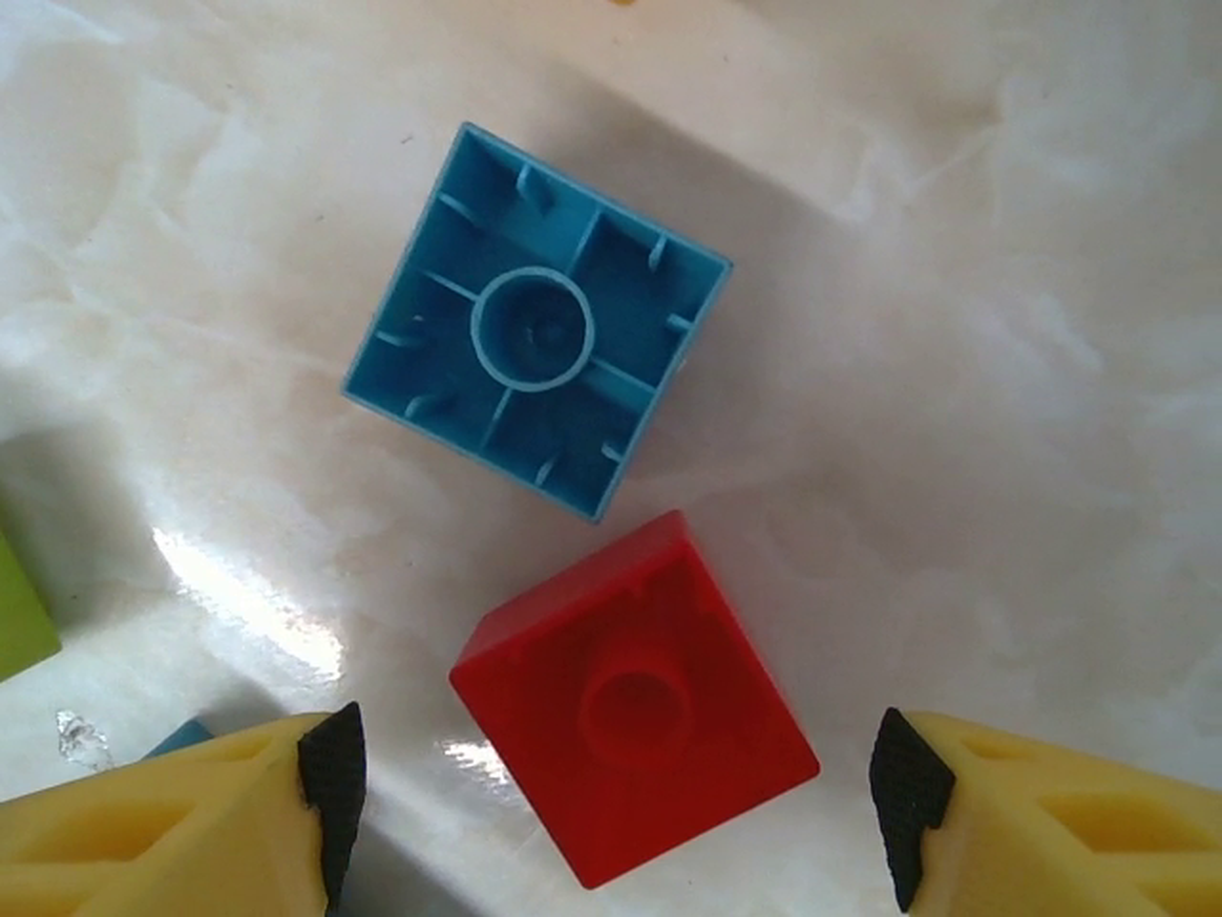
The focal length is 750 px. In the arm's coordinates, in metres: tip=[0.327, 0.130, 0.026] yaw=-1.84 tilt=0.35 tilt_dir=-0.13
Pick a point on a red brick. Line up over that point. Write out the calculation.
Red brick: at (640, 698)
Going straight down, the gripper lands at: (616, 750)
Offset right in the image ≈ 0.003 m
Offset up in the image ≈ 0.008 m
Image right, in the arm's axes = (cos(yaw), sin(yaw)) = (cos(-1.84), sin(-1.84)) = (-0.266, -0.964)
Image up, in the arm's axes = (-sin(yaw), cos(yaw)) = (0.964, -0.266)
Move = offset right · image right + offset up · image up = 0.003 · (-0.266, -0.964) + 0.008 · (0.964, -0.266) = (0.007, -0.005) m
Goal = tip + move = (0.327, 0.130) + (0.007, -0.005) = (0.334, 0.125) m
Length of the move = √(0.007² + (-0.005)²) = 0.009 m
Lined up before the move (within 0.02 m)? 0.009 < 0.02, so yes
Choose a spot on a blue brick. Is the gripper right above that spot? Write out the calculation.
Blue brick: at (539, 321)
Going straight down, the gripper lands at: (616, 750)
Offset right in the image ≈ -0.010 m
Offset up in the image ≈ 0.052 m
Image right, in the arm's axes = (cos(yaw), sin(yaw)) = (cos(-1.84), sin(-1.84)) = (-0.266, -0.964)
Image up, in the arm's axes = (-sin(yaw), cos(yaw)) = (0.964, -0.266)
Move = offset right · image right + offset up · image up = -0.010 · (-0.266, -0.964) + 0.052 · (0.964, -0.266) = (0.053, -0.004) m
Goal = tip + move = (0.327, 0.130) + (0.053, -0.004) = (0.380, 0.126) m
Length of the move = √(0.053² + (-0.004)²) = 0.053 m
Lined up (within 0.02 m)? 0.053 ≥ 0.02, so no
